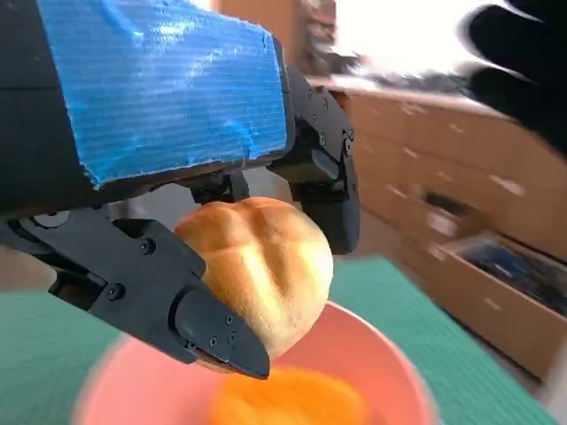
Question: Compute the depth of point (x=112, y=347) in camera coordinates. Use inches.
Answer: 13.1 inches

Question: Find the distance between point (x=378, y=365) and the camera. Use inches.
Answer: 9.6 inches

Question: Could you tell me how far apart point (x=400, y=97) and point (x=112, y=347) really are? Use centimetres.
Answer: 206.9 centimetres

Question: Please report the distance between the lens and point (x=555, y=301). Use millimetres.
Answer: 1202 millimetres

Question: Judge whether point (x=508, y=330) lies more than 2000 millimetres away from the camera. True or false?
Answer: false

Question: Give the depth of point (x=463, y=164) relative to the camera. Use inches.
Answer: 67.8 inches

